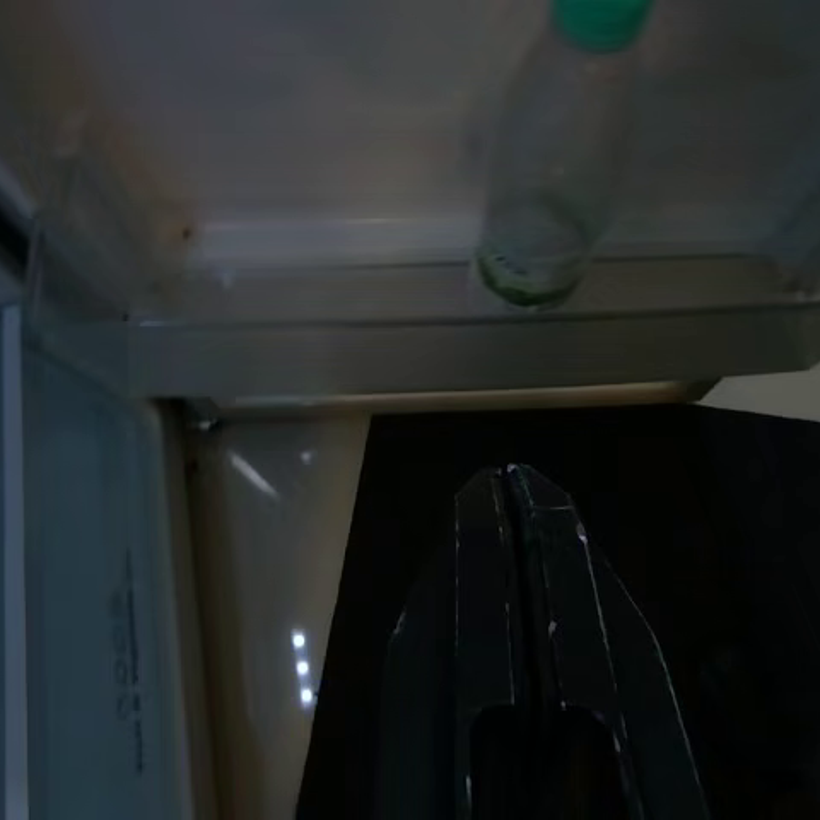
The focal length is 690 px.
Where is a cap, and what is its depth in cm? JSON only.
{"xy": [612, 26], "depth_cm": 21.1}
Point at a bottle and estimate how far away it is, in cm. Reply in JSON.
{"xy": [562, 144], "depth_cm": 25.7}
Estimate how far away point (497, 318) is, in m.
0.340
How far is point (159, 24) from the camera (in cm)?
26.4
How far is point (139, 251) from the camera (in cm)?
35.9
